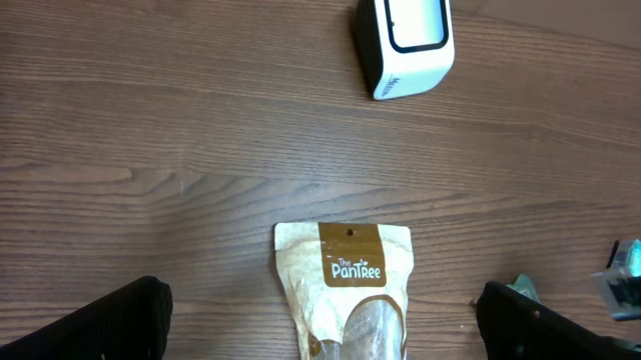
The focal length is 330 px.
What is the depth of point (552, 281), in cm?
40.6
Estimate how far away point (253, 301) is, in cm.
31.8
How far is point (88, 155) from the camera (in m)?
0.305
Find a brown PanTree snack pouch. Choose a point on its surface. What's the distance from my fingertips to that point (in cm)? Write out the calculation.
Where the fingertips would meet: at (319, 296), depth ≈ 9.5 cm
Brown PanTree snack pouch: at (344, 261), depth ≈ 31.5 cm
Forward = object depth - fingertip depth = 31.5 - 9.5 = 22.0 cm
Right of the fingertips ≈ 2.2 cm
Down from the fingertips ≈ 4.4 cm
Distance = √(forward² + right² + down²) = √(22.0² + 2.2² + 4.4²) = 22.5 cm
